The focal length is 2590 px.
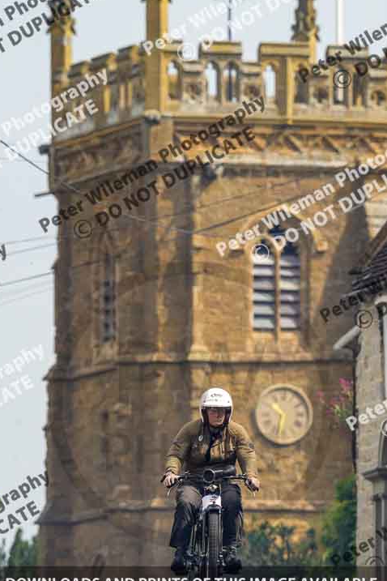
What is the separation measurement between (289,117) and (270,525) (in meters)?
11.3

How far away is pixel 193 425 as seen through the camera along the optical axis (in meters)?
25.3

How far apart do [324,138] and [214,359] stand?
22.5 ft

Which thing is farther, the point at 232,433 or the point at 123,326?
the point at 123,326

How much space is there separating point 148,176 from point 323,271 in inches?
215

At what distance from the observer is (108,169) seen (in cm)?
7144

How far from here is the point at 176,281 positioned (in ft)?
229

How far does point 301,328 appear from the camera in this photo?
70.8m

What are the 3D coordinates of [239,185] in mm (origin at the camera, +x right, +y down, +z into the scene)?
(1243, -2860, 70253)

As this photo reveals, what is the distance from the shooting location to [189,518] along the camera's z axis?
24983 millimetres

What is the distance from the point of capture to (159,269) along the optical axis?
70.1m

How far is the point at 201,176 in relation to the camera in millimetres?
69878

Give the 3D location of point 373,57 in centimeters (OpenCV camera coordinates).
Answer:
(501, -646, 7188)

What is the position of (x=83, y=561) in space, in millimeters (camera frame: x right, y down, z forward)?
(-3018, 7461, 71118)

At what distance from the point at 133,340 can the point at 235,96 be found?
7232mm

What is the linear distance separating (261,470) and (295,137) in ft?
30.2

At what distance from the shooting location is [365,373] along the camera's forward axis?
5134cm

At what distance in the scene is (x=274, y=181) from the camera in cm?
7050

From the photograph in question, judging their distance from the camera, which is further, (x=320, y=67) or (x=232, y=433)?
(x=320, y=67)

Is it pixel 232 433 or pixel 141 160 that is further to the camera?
pixel 141 160

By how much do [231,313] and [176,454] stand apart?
44.9 metres
